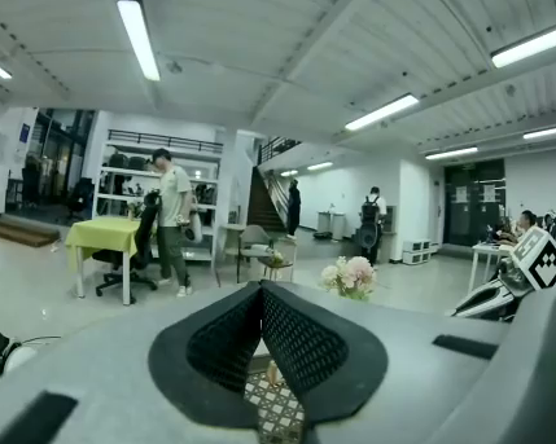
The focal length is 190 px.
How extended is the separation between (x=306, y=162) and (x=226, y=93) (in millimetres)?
3112

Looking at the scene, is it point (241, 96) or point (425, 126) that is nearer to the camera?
point (241, 96)

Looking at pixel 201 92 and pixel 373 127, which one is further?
pixel 373 127

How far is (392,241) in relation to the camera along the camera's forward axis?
4.27 meters

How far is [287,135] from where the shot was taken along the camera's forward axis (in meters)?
3.79

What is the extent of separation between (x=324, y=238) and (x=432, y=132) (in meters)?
3.64

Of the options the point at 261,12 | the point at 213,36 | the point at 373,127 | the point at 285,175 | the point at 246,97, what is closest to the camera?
the point at 261,12

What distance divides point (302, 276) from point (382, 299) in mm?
1246

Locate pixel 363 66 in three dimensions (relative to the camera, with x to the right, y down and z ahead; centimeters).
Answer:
(109.5, -180.5, 182.9)

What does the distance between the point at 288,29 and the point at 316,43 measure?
1.114ft

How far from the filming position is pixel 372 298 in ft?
8.25

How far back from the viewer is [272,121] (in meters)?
3.63

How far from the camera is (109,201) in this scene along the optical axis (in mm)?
2680

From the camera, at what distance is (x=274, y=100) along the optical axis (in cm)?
250.6

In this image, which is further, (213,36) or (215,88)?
(215,88)

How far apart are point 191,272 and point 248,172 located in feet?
11.73

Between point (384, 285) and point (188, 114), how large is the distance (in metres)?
4.51

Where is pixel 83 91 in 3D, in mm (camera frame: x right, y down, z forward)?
(-3466, -2209, 1985)

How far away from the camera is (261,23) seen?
4.225 feet

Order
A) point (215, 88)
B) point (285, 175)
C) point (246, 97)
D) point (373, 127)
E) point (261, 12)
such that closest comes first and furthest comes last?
point (261, 12)
point (215, 88)
point (246, 97)
point (373, 127)
point (285, 175)

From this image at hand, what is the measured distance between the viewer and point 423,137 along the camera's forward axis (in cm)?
368.6

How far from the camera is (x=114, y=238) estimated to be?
1.41 m

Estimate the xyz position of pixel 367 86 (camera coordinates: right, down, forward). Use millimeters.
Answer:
(1304, -1821, 2220)
